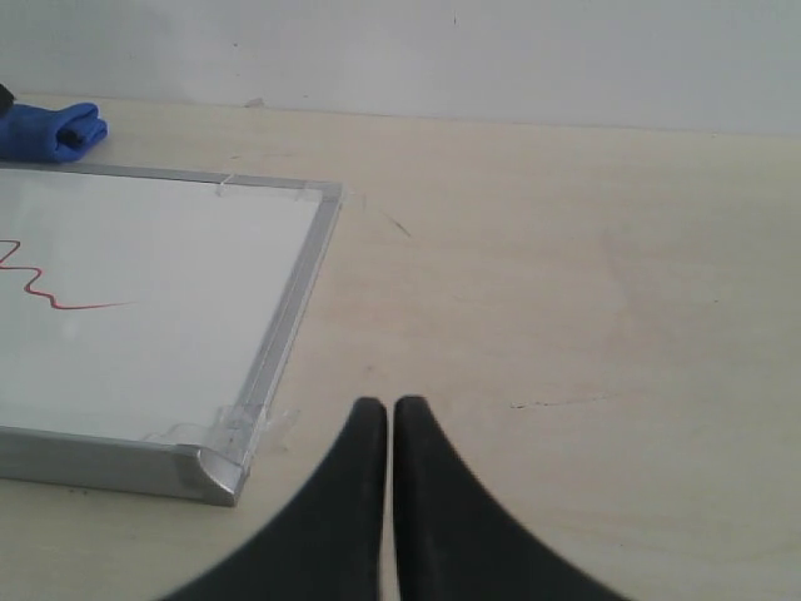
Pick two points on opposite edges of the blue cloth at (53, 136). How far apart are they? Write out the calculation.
Actual size ~ 4.9 cm
Edge pixels: (53, 110), (53, 162)
Apparent size = 162 - 110 = 52 px
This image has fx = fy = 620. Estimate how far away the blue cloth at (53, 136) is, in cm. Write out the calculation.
Distance from the camera = focal length * actual size / apparent size = 620 * 4.9 / 52 = 58.4 cm
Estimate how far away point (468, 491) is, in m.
0.083
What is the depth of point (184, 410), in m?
0.336
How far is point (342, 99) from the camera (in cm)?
65.8
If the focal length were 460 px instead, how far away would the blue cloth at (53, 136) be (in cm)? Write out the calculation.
Distance from the camera = focal length * actual size / apparent size = 460 * 4.9 / 52 = 43.3 cm
